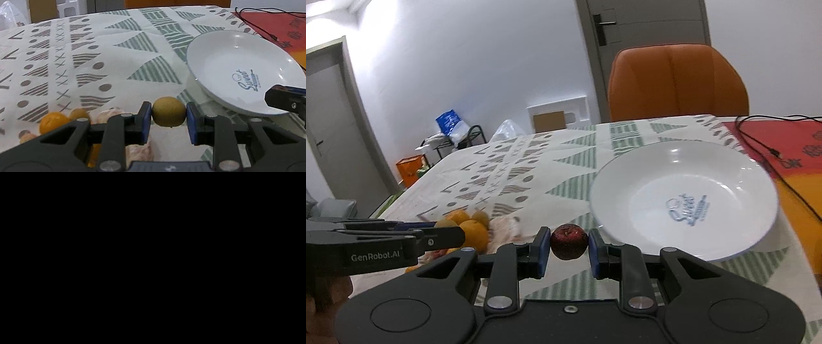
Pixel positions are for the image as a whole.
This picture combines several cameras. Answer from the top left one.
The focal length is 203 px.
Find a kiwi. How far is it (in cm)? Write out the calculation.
Pixel: (169, 111)
Edges: (168, 96), (168, 127)
Size in pixels = 127 - 96 = 31 px
True size: about 2.2 cm
Distance = focal length * true size / size in pixels = 203 * 2.2 / 31 = 14.4 cm
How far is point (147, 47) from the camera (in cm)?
36.6
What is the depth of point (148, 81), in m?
0.297
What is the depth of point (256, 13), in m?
0.611
